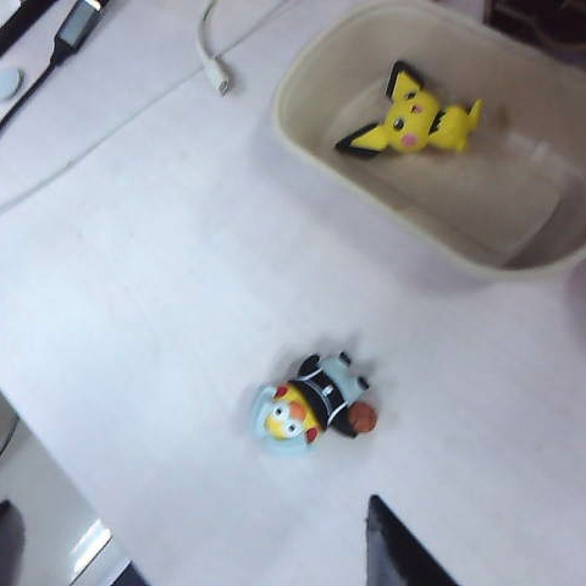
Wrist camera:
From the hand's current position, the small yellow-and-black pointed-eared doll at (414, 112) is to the right.
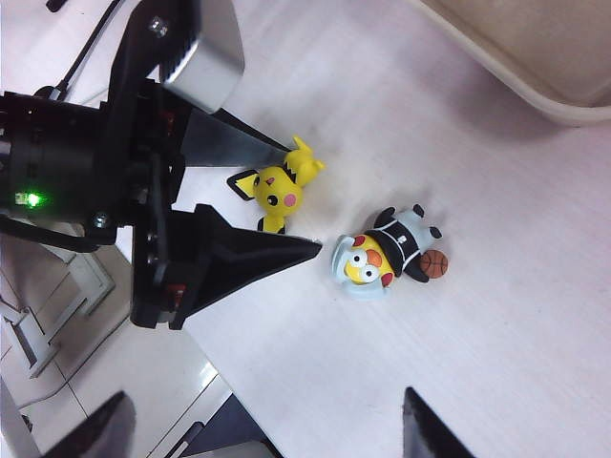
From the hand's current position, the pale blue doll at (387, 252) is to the right.
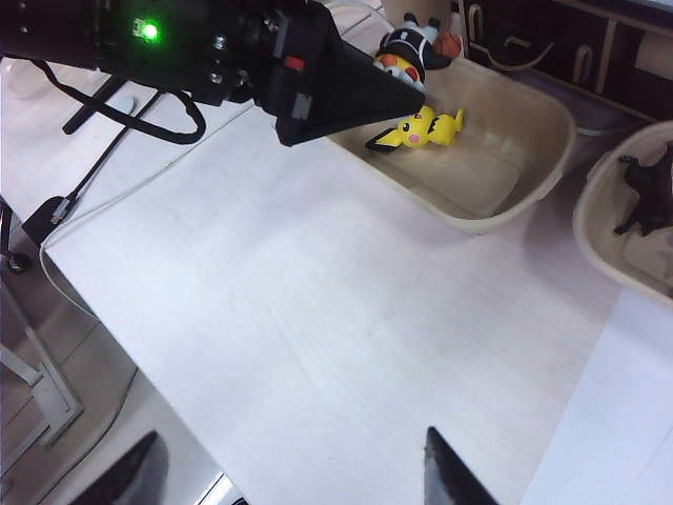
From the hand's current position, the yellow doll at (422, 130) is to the right.
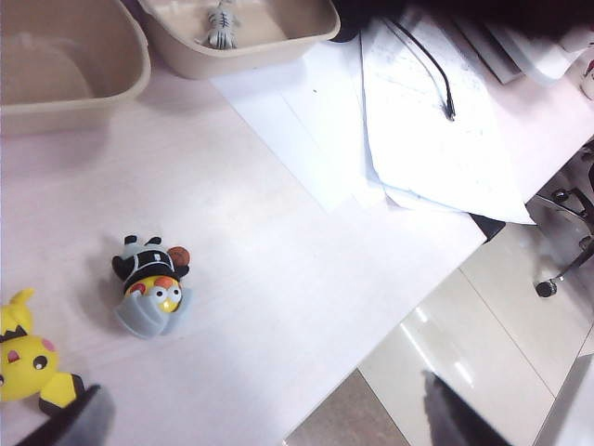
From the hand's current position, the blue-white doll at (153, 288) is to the left.
